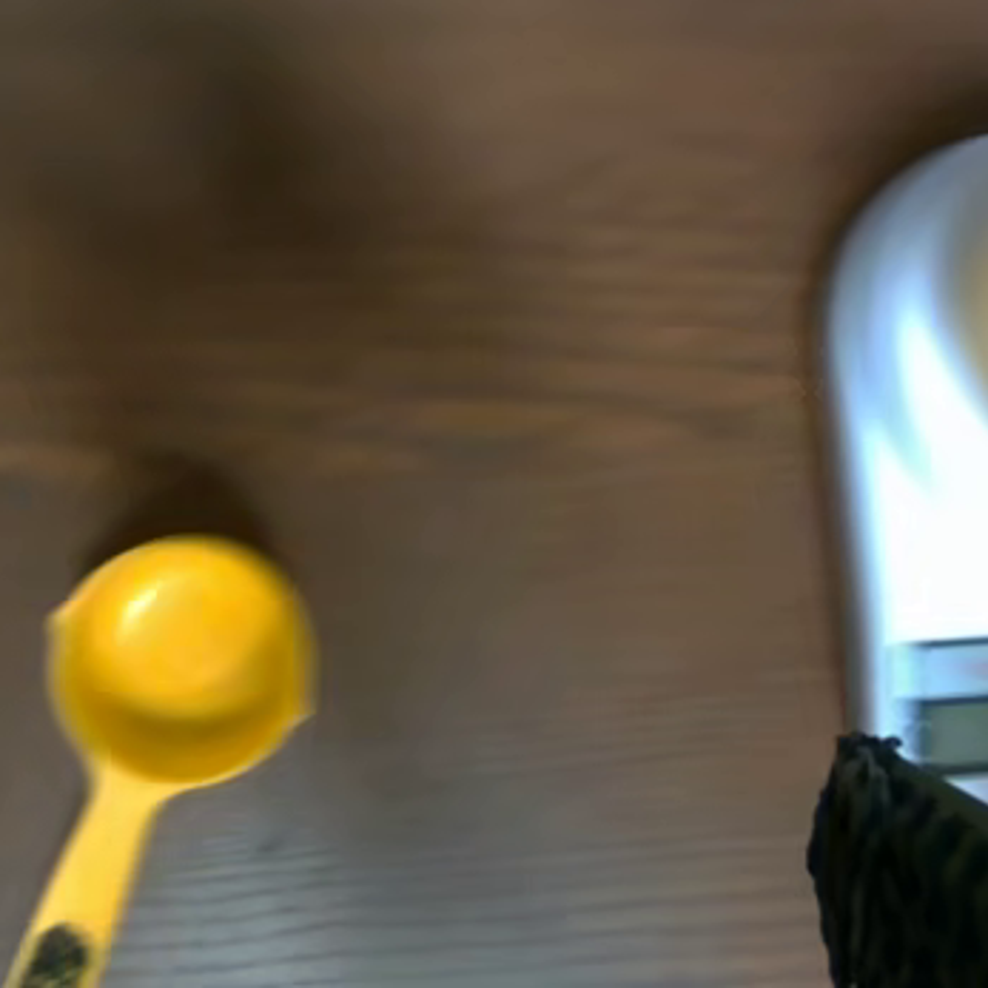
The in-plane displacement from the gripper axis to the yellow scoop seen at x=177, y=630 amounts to 2.4 in left and 3.4 in down.
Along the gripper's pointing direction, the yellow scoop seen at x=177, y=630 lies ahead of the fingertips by 5.9 in.
